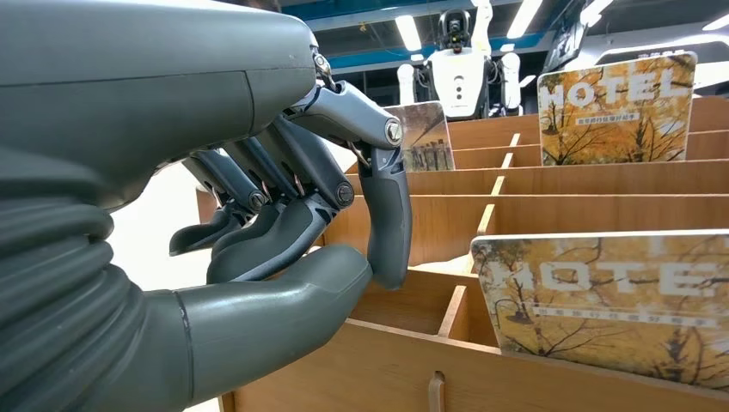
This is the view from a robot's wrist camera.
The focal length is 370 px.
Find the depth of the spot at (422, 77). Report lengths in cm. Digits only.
209.5
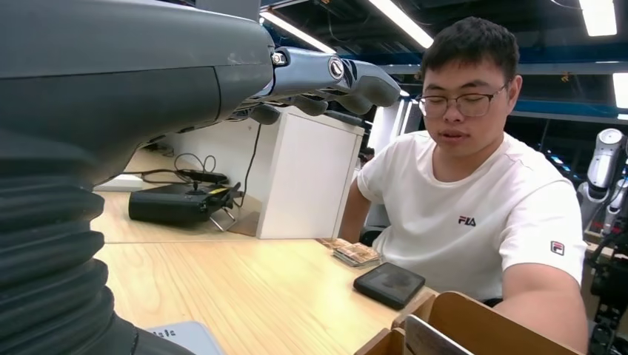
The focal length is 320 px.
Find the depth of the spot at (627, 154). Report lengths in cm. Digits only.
153.2
